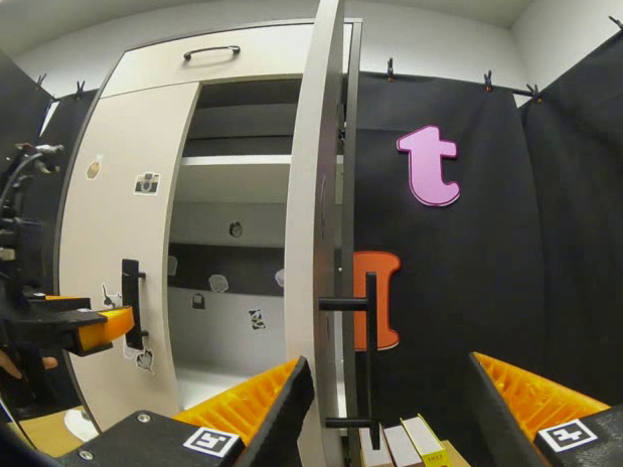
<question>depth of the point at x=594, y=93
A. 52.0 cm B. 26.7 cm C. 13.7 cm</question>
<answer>A</answer>
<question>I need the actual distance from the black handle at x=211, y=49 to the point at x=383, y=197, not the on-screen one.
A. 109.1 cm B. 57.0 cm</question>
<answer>B</answer>
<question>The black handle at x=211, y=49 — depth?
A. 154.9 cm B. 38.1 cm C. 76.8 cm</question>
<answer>B</answer>
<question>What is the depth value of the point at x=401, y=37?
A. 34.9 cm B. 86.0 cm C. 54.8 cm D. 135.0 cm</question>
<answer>D</answer>
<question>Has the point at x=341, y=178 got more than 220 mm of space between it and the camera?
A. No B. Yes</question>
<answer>B</answer>
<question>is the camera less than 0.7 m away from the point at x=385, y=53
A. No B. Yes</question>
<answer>A</answer>
